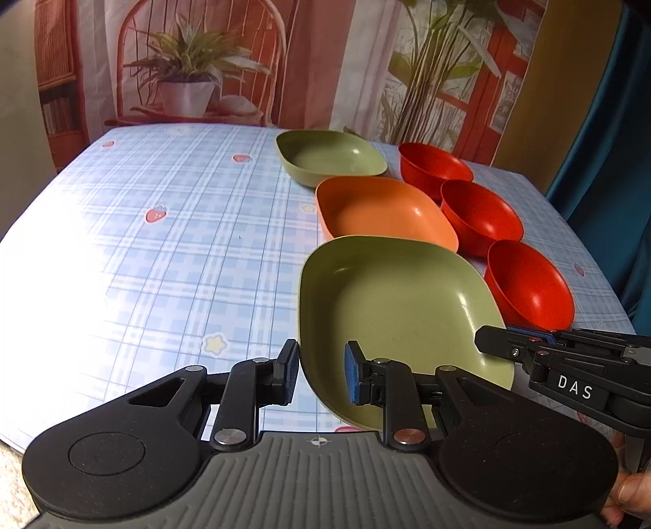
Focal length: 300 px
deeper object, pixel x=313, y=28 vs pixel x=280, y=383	pixel x=313, y=28
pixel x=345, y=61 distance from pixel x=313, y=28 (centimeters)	9.6
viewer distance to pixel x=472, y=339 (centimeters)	19.7
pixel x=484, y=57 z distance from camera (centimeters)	44.2
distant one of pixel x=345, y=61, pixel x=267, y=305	pixel x=345, y=61
